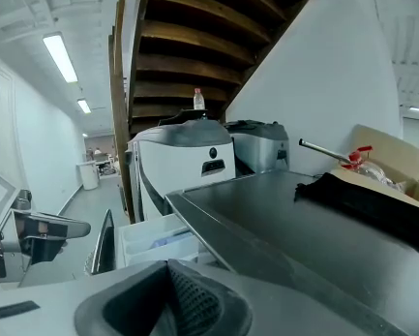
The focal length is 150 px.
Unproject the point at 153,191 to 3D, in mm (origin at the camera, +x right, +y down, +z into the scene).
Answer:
(-275, 113, 679)

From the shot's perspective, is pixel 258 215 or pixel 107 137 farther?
pixel 107 137

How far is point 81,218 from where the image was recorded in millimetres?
1685

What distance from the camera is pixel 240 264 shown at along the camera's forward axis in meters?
0.139

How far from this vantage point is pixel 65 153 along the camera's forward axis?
2.320 metres

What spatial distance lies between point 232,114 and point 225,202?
171.5 centimetres

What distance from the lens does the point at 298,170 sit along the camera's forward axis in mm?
1311

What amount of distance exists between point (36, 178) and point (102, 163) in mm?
2301

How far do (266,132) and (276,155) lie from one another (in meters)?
0.185

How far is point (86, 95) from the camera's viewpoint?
105.91 inches

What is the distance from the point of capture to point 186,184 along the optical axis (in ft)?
2.146

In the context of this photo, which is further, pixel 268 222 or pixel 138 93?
pixel 138 93

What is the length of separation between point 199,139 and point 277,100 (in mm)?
1105

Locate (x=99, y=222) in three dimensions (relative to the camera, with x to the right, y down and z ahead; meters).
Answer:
(-1.577, 0.773, 1.629)

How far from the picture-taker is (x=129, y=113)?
1310 millimetres

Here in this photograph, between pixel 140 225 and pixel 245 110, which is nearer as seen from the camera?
pixel 140 225

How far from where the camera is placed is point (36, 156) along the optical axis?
1273 millimetres
